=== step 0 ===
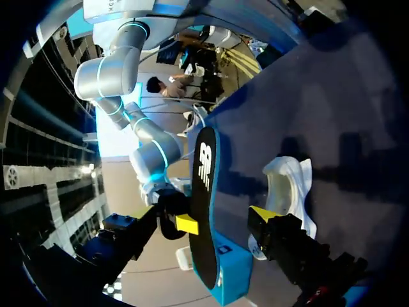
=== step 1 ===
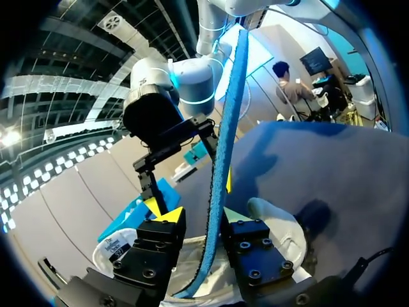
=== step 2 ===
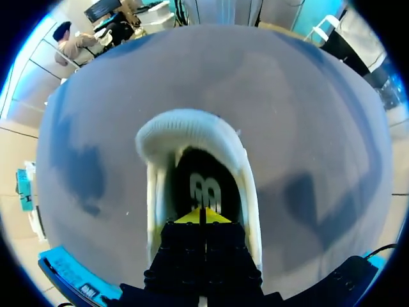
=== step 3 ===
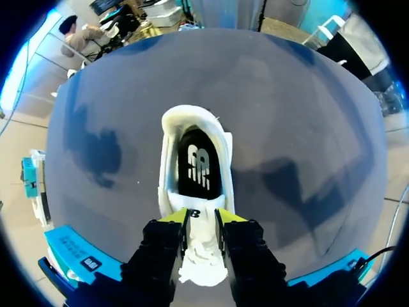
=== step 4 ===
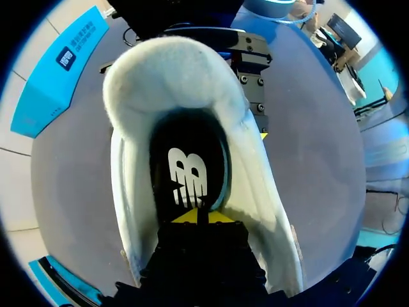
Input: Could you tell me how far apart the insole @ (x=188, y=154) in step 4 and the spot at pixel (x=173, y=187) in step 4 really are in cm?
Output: About 2.8 centimetres apart.
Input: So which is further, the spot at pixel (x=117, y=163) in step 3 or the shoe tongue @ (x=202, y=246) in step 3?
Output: The spot at pixel (x=117, y=163) in step 3 is more distant.
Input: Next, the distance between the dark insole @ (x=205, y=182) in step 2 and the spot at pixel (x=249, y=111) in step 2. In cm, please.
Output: Around 11.4 centimetres, point to point.
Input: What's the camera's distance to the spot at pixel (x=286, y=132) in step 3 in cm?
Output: Looks like 20.6 centimetres.
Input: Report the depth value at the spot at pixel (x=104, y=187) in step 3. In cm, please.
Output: Somewhere near 24.4 centimetres.
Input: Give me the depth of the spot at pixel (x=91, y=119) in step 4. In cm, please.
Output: Roughly 15.5 centimetres.
